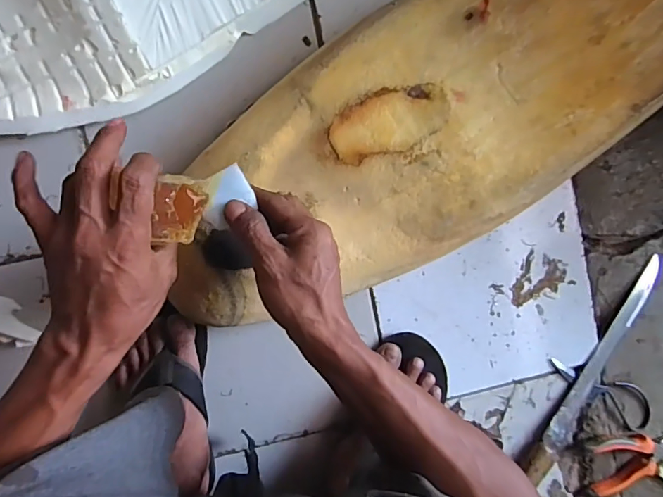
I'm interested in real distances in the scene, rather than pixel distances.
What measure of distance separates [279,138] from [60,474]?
1.161 feet

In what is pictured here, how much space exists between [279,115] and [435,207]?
19.9cm

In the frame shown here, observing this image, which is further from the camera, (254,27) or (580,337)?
(580,337)

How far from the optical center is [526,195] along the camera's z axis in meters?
0.538

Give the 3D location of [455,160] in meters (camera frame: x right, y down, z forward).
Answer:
(0.135, -0.096, 0.527)

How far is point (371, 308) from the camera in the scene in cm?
61.1

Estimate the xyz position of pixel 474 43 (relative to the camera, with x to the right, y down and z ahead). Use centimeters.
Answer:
(15.4, -22.1, 51.7)

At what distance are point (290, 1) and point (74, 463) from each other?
1.700 feet

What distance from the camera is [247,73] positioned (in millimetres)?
573

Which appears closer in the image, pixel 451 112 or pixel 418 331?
pixel 451 112

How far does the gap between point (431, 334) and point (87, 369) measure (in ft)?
1.395

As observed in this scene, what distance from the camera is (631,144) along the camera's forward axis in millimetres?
654

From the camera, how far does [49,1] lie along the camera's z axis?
470 millimetres

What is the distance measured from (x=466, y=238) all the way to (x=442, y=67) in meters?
0.190

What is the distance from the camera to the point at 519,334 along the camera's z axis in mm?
644

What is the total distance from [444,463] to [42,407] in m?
0.291

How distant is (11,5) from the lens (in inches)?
18.52

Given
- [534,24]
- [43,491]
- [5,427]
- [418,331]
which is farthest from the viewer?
[418,331]

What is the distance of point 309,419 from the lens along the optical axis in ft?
1.994

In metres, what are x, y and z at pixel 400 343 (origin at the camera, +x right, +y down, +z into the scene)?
(0.086, 0.121, 0.600)

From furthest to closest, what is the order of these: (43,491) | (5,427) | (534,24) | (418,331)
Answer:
1. (418,331)
2. (534,24)
3. (5,427)
4. (43,491)

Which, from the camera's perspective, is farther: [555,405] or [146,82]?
[555,405]

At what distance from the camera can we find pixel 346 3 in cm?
57.9
